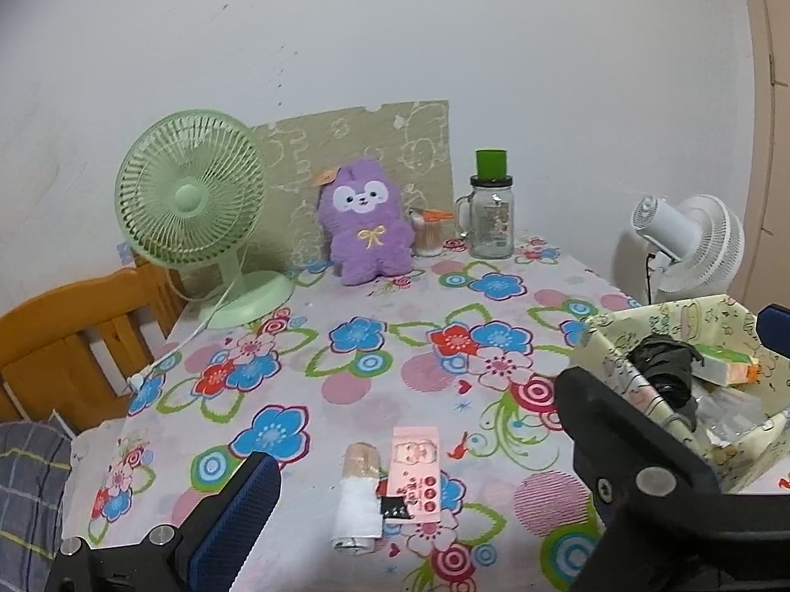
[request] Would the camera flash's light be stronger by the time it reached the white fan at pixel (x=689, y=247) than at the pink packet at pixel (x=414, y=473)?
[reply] no
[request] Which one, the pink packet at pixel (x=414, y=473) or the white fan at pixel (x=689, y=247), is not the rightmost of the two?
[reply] the pink packet
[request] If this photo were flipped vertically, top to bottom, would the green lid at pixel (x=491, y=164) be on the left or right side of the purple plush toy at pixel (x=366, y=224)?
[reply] right
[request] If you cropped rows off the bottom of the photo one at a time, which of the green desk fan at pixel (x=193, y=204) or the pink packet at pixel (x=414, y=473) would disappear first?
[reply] the pink packet
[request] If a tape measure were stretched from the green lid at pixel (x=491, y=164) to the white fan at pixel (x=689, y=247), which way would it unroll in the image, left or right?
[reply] right
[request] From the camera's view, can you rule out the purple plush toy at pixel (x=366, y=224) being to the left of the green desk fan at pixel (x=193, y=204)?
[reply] yes
